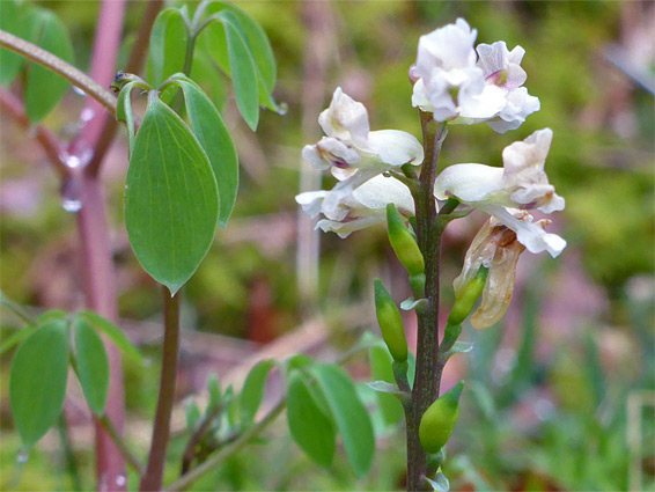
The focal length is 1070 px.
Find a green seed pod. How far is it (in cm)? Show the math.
Pixel: (390, 323)
Edges: (376, 279), (402, 361)
Size in the image = √((402 − 376)² + (361 − 279)²) = 86 px
True size ≈ 1.4 cm
Distance = focal length × true size / size in the image = 1070 × 1.4 / 86 = 17.4 cm
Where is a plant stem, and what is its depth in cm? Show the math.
Pixel: (429, 313)
Edges: (416, 490), (429, 115)
Size in the image = √((429 − 416)² + (490 − 115)²) = 375 px
True size ≈ 5.9 cm
Distance = focal length × true size / size in the image = 1070 × 5.9 / 375 = 16.8 cm
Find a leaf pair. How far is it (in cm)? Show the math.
Pixel: (177, 183)
Edges: (173, 292), (182, 74)
Size in the image = √((182 − 173)² + (292 − 74)²) = 218 px
True size ≈ 3.4 cm
Distance = focal length × true size / size in the image = 1070 × 3.4 / 218 = 16.7 cm
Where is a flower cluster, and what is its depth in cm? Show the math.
Pixel: (472, 185)
Edges: (338, 88), (565, 241)
Size in the image = √((565 − 338)² + (241 − 88)²) = 274 px
True size ≈ 4.3 cm
Distance = focal length × true size / size in the image = 1070 × 4.3 / 274 = 16.8 cm
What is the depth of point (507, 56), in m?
0.171
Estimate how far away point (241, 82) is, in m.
0.201
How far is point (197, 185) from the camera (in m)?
0.170
